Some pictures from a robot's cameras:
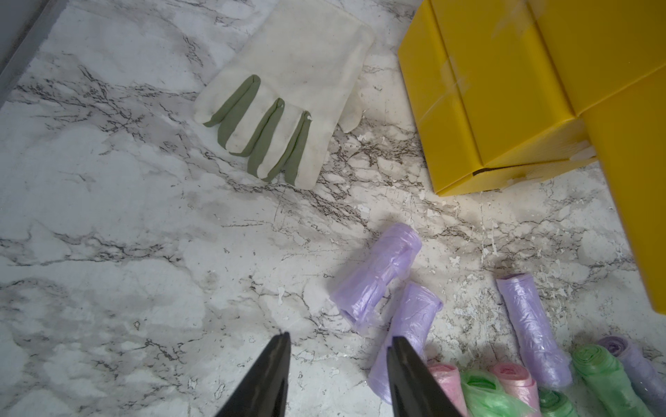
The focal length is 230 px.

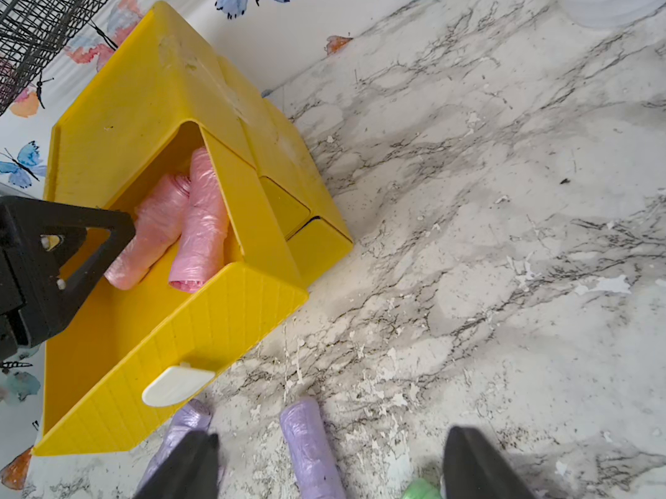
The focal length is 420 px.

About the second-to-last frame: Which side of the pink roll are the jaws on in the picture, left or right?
Left.
